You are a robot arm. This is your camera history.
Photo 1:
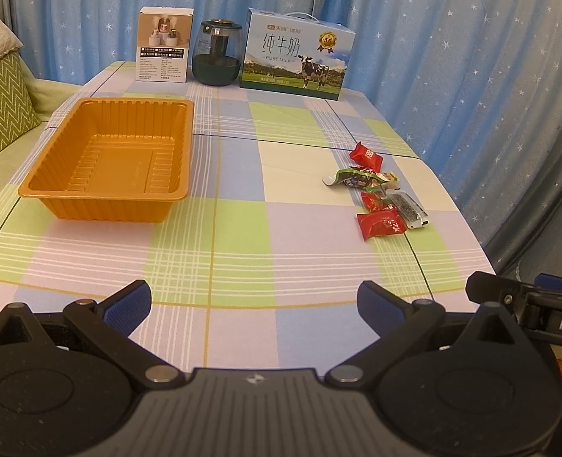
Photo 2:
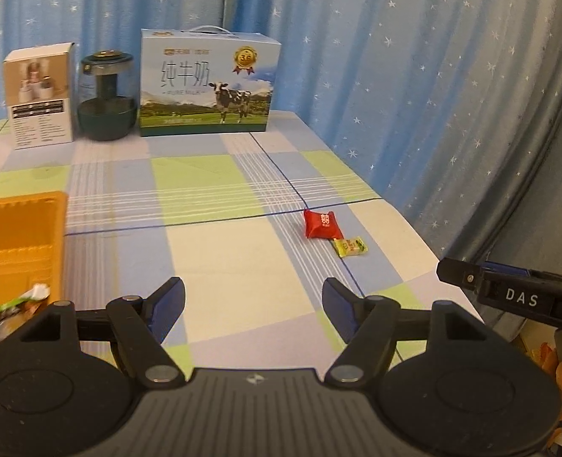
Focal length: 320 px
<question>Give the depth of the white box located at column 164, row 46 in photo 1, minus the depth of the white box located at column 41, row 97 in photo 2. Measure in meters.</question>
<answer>0.223 meters</answer>
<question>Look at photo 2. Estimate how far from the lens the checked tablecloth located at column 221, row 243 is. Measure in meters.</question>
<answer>about 0.408 meters</answer>
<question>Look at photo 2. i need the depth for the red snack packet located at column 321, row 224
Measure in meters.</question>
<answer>about 0.442 meters</answer>
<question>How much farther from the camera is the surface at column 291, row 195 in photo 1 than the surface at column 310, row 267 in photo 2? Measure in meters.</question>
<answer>0.077 meters</answer>
